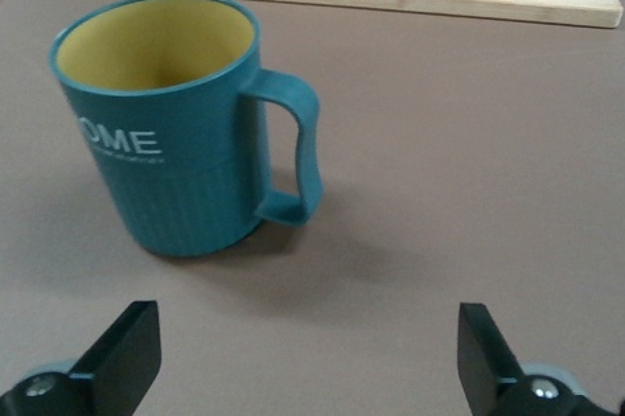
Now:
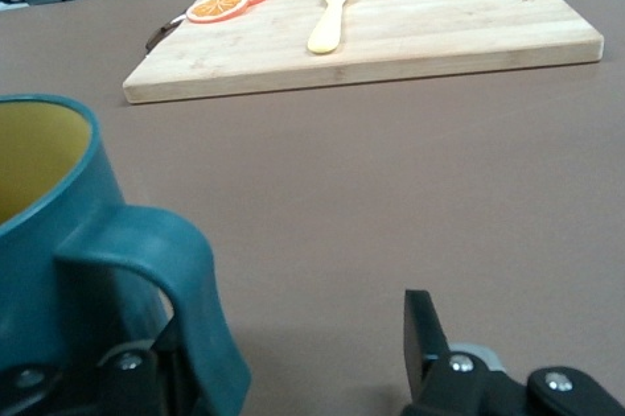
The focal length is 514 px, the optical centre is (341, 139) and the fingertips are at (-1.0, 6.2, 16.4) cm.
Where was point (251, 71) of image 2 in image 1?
out of view
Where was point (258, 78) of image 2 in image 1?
out of view
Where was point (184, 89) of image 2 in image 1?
out of view
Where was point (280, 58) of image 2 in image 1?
out of view
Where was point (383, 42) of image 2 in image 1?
out of view
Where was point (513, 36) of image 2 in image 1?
out of view
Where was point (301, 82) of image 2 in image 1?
[370, 3]
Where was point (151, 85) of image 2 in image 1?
out of view
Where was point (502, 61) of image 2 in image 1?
[535, 14]
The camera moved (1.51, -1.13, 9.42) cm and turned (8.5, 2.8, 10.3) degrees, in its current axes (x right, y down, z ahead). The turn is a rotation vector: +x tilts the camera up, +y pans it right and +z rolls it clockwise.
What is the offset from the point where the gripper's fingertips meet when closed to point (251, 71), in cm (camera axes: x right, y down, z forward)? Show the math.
In image 1: out of view, so can't triangulate
Estimated depth: about 35.3 cm
Right of the camera = (x - centre x) * depth / focal length = (251 - 341) * 35.3 / 514 = -6.2 cm
Down from the camera = (y - centre y) * depth / focal length = (71 - 139) * 35.3 / 514 = -4.7 cm
From the fingertips = (right, down, depth) - fingertips = (-6.2, -4.7, 35.3) - (-1.0, 6.2, 16.4) = (-5.2, -10.9, 18.9) cm
Would closing now pinch that exact spot? no
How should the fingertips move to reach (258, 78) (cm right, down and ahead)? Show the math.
In image 1: out of view, so can't triangulate
Estimated depth: about 35.3 cm
Right of the camera = (x - centre x) * depth / focal length = (258 - 341) * 35.3 / 514 = -5.7 cm
Down from the camera = (y - centre y) * depth / focal length = (78 - 139) * 35.3 / 514 = -4.2 cm
From the fingertips = (right, down, depth) - fingertips = (-5.7, -4.2, 35.3) - (-1.0, 6.2, 16.4) = (-4.7, -10.4, 18.9) cm
Would closing now pinch that exact spot? no
